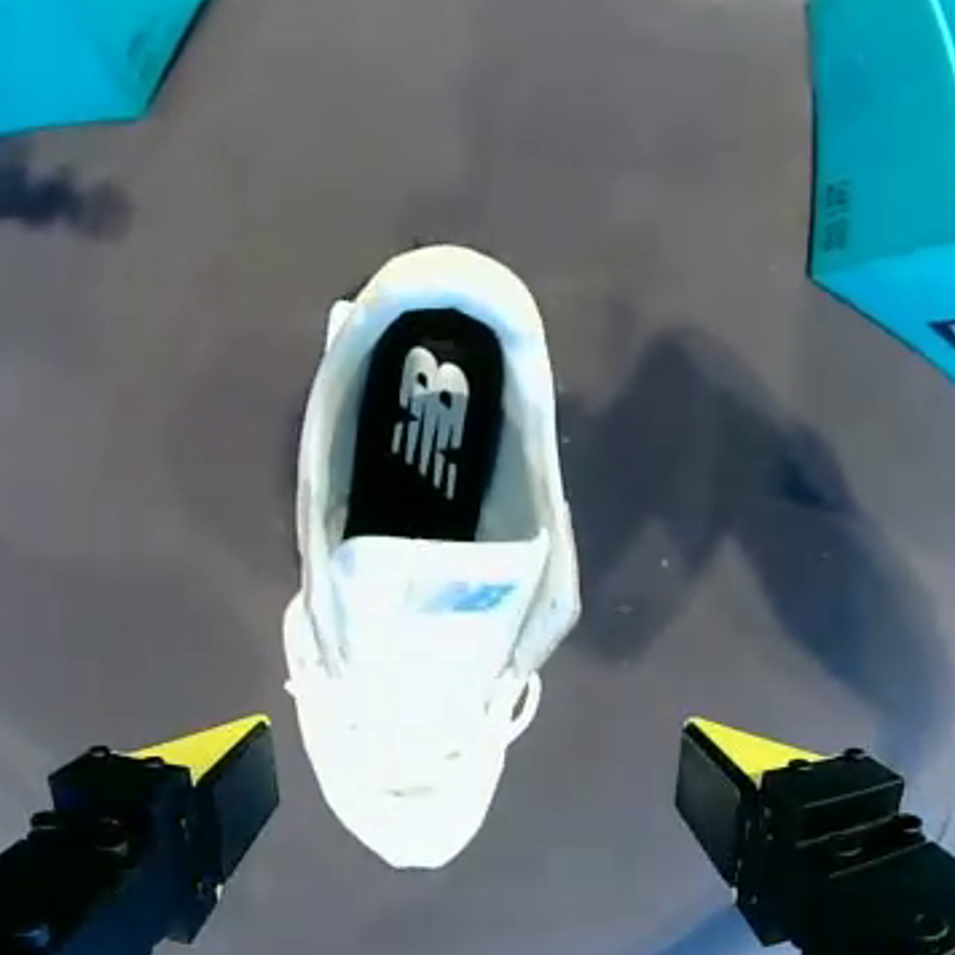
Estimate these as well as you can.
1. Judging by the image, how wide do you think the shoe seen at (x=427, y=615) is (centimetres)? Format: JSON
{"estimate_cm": 8.7}
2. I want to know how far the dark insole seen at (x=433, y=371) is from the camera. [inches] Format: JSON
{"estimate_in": 8.8}
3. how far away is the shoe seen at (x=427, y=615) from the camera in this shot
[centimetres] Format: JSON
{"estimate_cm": 16.8}
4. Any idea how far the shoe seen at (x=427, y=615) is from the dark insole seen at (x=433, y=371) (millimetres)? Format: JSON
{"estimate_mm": 106}
